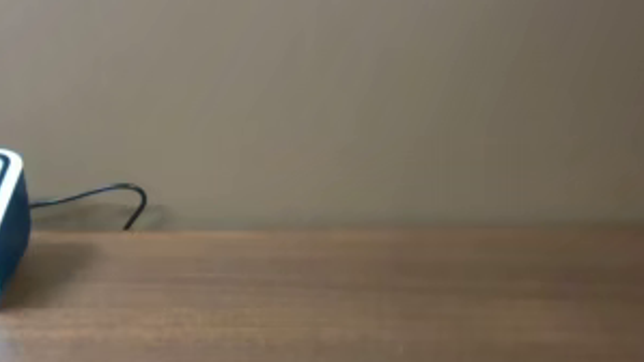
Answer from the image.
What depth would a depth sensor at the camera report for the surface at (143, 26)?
About 57.4 cm from the camera.

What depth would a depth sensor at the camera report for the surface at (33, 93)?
About 58.6 cm from the camera.

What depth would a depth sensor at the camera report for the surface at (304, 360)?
About 43.3 cm from the camera.

